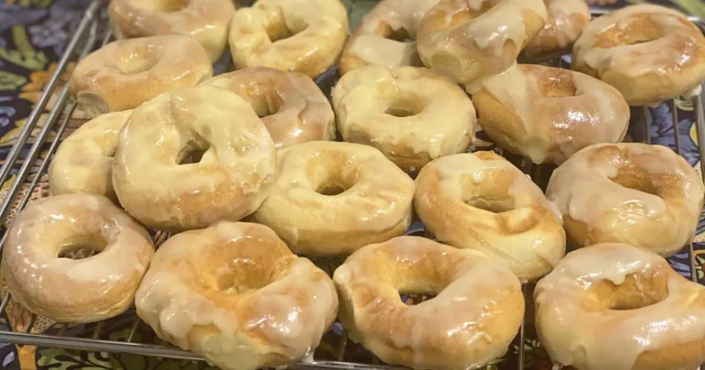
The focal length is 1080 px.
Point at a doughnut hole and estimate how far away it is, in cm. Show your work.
Location: (81, 246)
Opposite edges: (56, 252), (106, 241)
Size in the image = √((106 − 56)² + (252 − 241)²) = 51 px
True size ≈ 2.7 cm
Depth = focal length × true size ÷ size in the image = 1080 × 2.7 ÷ 51 = 57.2 cm
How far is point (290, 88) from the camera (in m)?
0.648
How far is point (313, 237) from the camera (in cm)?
56.8
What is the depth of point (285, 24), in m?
0.720
